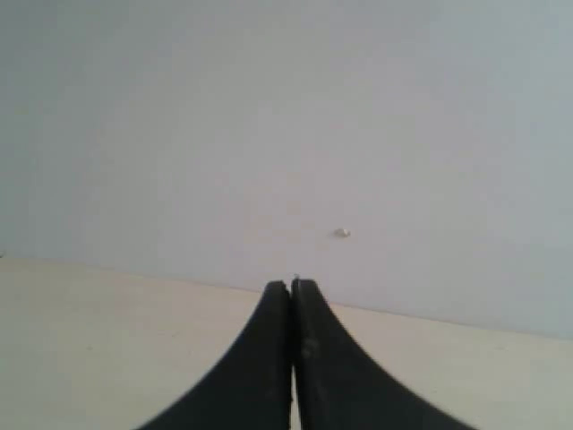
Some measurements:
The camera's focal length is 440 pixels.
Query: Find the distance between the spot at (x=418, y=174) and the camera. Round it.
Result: 62 centimetres
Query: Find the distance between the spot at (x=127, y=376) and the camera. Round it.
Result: 47 centimetres
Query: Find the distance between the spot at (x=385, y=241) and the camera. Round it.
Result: 66 centimetres
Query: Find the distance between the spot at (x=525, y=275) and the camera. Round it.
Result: 68 centimetres
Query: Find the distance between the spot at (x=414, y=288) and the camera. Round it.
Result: 69 centimetres
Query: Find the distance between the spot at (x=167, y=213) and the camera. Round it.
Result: 65 centimetres
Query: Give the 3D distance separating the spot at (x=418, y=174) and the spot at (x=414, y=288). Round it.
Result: 19 centimetres
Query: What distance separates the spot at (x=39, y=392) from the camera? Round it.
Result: 43 centimetres
